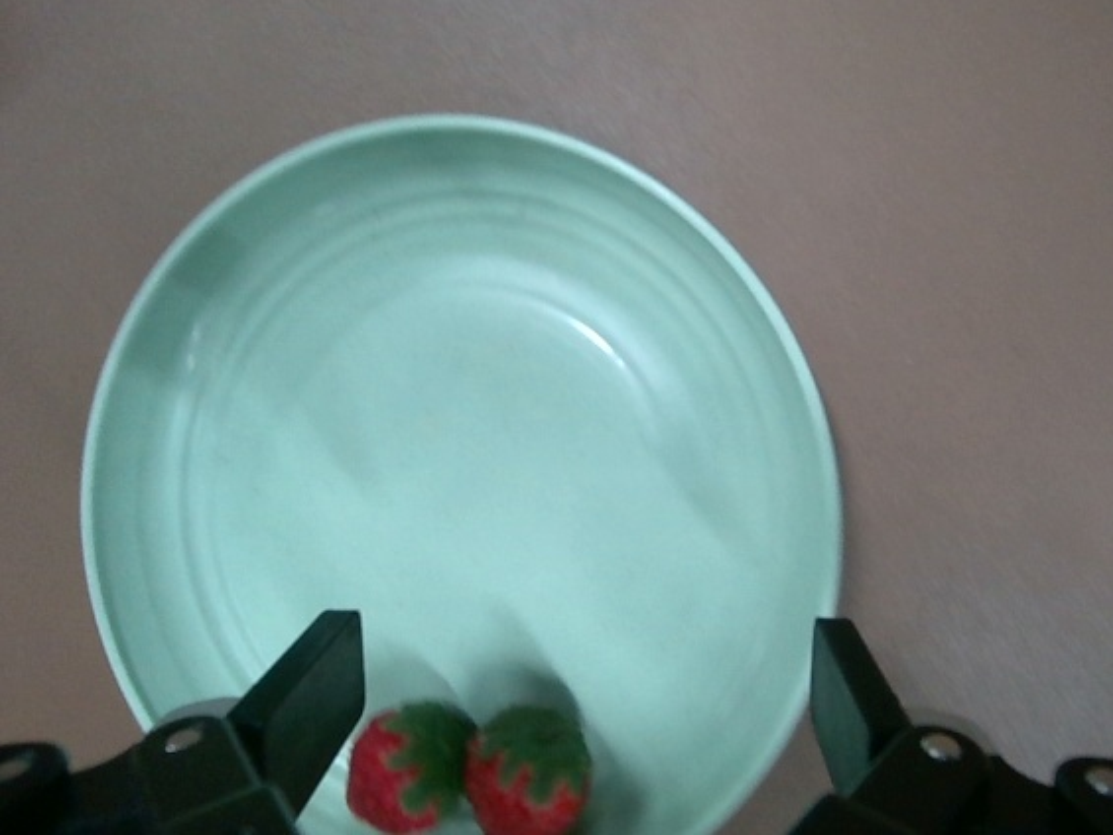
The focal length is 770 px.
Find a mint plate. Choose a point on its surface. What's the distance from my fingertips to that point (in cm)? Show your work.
Where the fingertips would meet: pixel (588, 659), depth ≈ 16.4 cm
Mint plate: pixel (790, 385), depth ≈ 18.1 cm
Ahead = object depth - fingertip depth = 18.1 - 16.4 = 1.7 cm
Right of the fingertips ≈ 4.7 cm
Down from the fingertips ≈ -5.9 cm
Distance = √(ahead² + right² + down²) = √(1.7² + 4.7² + (-5.9)²) = 7.7 cm
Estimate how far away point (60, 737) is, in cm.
23.7
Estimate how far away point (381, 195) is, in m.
0.203
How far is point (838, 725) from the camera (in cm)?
12.9
